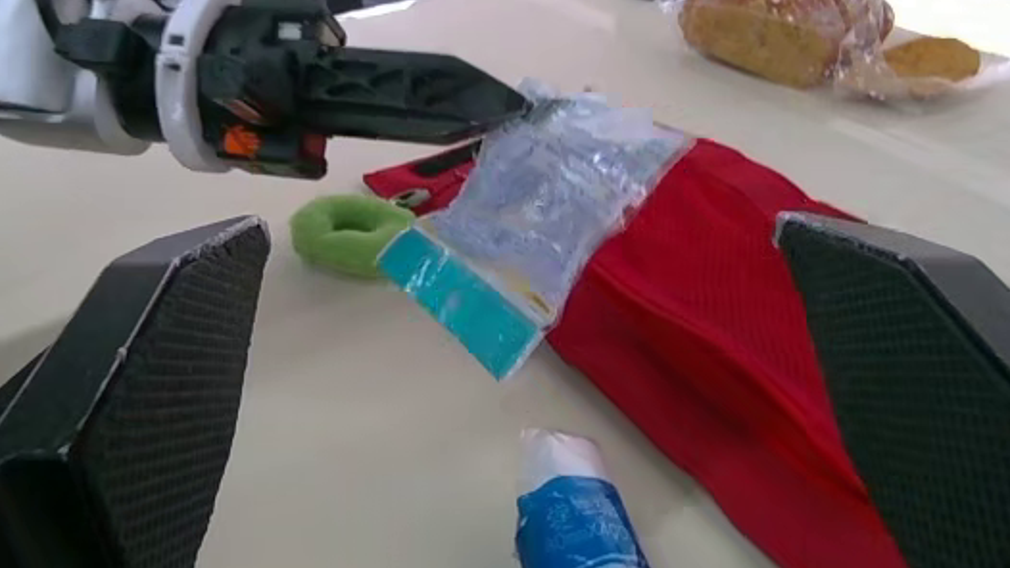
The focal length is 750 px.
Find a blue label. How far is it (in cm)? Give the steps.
Location: (577, 530)
Endpoints: (521, 558), (630, 527)
Apparent size = √((630 - 521)² + (558 - 527)²) = 113 px
True size ≈ 3.4 cm
Depth = focal length · true size / apparent size = 750 · 3.4 / 113 = 22.6 cm
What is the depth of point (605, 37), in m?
0.68
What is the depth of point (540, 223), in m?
0.24
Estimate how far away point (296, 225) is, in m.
0.39
